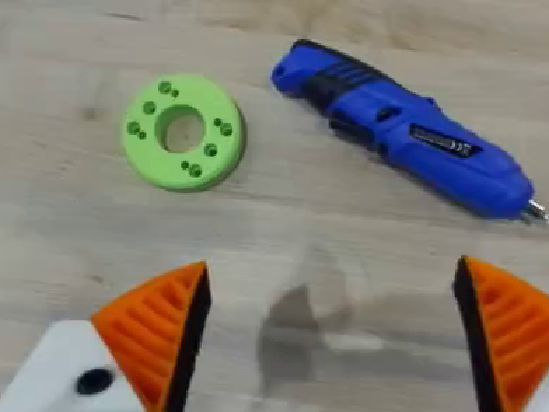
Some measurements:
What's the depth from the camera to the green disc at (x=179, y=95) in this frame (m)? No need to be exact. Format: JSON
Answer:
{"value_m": 0.38}
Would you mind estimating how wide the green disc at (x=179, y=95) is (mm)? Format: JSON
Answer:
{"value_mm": 91}
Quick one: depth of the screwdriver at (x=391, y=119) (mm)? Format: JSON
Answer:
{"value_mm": 356}
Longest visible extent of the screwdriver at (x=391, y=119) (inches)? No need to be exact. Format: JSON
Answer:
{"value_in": 9}
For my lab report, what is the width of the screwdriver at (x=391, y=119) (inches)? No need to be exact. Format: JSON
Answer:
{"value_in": 2}
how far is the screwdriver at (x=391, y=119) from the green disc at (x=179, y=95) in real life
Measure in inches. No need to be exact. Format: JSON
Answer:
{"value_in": 6}
